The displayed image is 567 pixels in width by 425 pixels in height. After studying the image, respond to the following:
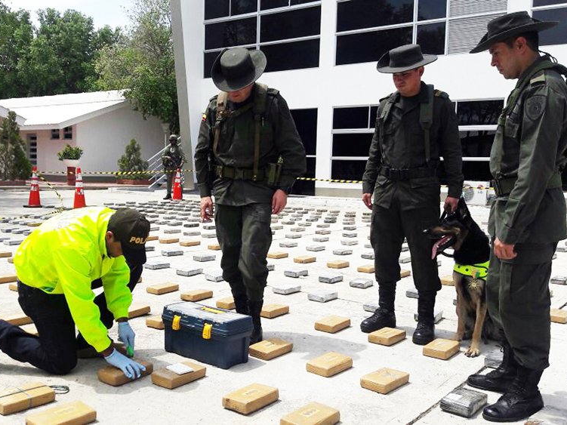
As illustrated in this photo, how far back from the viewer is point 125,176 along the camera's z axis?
26.6 meters

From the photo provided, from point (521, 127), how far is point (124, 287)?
2.49m

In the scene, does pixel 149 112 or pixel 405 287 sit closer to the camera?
pixel 405 287

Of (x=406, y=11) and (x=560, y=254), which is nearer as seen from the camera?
(x=560, y=254)

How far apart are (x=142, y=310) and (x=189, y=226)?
6.35 metres

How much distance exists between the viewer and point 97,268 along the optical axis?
3.45 meters

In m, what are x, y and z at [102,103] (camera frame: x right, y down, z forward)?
(-9.95, -5.97, 31.78)

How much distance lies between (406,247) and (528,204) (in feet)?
20.9

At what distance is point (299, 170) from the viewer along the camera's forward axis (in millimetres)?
4391

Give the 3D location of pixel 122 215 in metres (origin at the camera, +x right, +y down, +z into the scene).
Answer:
(-0.95, 0.02, 3.41)

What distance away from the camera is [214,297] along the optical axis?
5727 millimetres

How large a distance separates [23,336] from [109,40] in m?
53.6

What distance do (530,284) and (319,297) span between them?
2.75 metres

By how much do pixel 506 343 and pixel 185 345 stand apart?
2060mm

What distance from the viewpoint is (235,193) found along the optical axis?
4.29 metres

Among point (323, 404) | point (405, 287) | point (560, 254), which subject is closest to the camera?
point (323, 404)

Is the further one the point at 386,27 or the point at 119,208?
the point at 386,27

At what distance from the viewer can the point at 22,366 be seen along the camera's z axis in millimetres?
3650

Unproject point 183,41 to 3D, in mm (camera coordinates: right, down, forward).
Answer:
(-3534, -6045, 20623)

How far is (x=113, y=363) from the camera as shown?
3.40 metres

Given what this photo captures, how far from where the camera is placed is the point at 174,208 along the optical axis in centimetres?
1485

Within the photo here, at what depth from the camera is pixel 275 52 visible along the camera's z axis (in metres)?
19.8

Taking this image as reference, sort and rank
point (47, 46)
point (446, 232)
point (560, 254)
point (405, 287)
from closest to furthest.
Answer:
point (446, 232) → point (405, 287) → point (560, 254) → point (47, 46)
